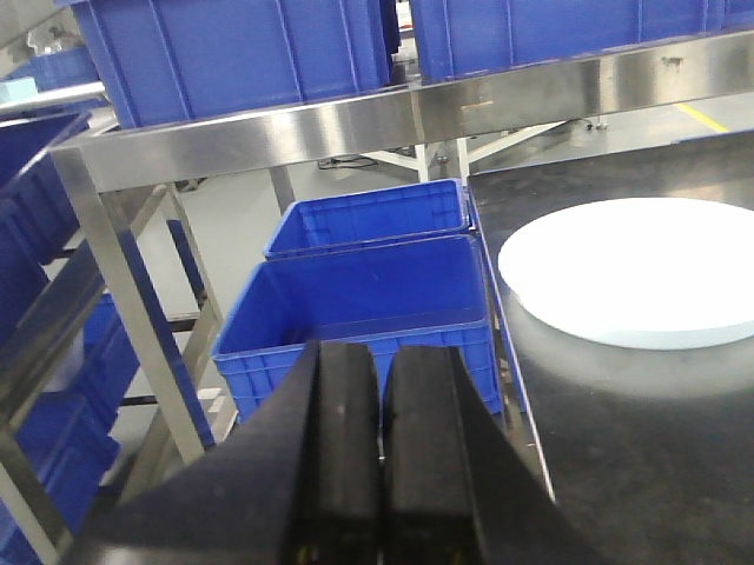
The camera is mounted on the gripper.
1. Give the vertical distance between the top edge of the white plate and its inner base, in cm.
approx. 1.7 centimetres
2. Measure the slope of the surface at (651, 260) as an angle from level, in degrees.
approx. 1 deg
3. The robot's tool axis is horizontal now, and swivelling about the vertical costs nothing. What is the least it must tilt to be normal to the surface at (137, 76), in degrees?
approx. 4 deg
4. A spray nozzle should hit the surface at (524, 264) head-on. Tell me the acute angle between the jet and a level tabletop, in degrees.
approx. 47 deg
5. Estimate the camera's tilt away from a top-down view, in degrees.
approx. 63 deg
